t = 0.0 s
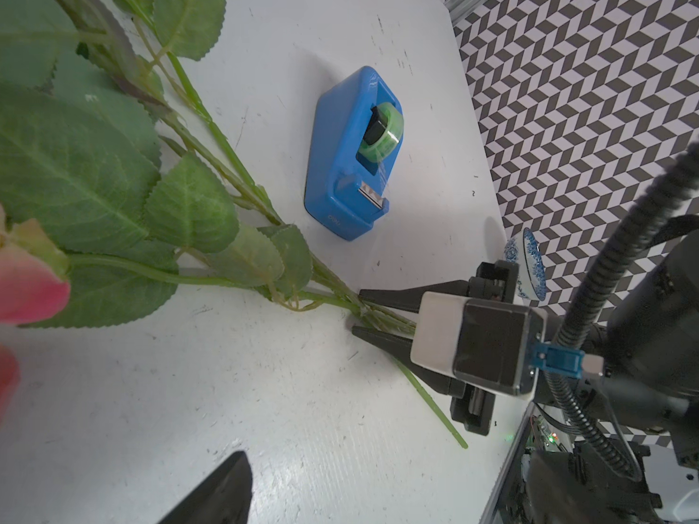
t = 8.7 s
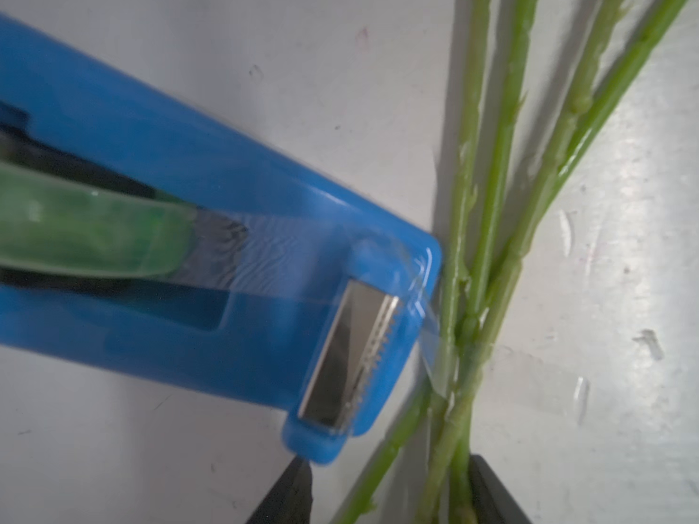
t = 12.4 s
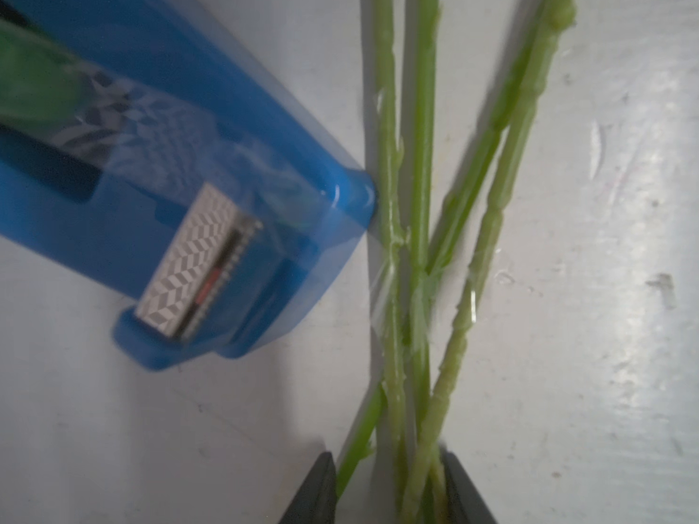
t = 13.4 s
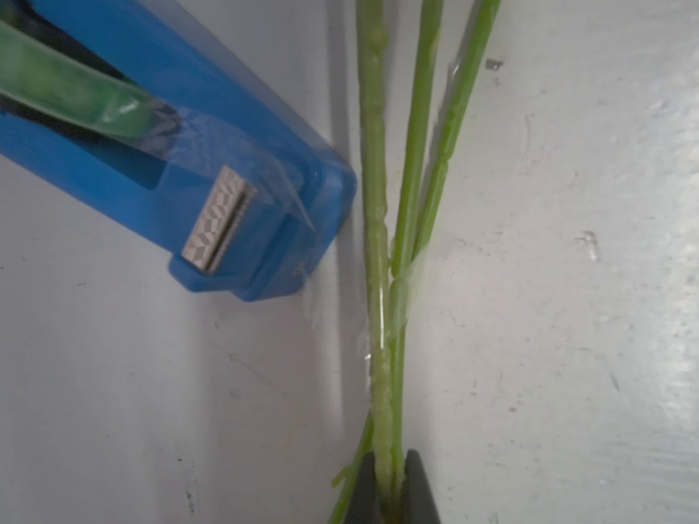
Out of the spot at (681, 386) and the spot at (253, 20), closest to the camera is the spot at (681, 386).
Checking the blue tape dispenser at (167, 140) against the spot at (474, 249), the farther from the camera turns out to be the spot at (474, 249).
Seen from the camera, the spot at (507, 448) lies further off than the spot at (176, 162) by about 2.5 cm.
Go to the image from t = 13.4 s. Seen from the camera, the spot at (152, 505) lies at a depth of 16.1 cm.
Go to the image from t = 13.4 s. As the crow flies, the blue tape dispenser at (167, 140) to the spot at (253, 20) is 6.2 cm.
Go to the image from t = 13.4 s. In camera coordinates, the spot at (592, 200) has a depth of 8.9 cm.
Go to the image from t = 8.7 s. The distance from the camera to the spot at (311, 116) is 9.3 cm.
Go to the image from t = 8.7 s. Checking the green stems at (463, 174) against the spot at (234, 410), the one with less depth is the green stems at (463, 174).
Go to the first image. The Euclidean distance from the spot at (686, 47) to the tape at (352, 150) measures 60.8 cm.
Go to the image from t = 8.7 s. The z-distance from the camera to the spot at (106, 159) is 7.8 cm.
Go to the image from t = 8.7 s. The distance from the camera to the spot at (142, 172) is 7.9 cm.
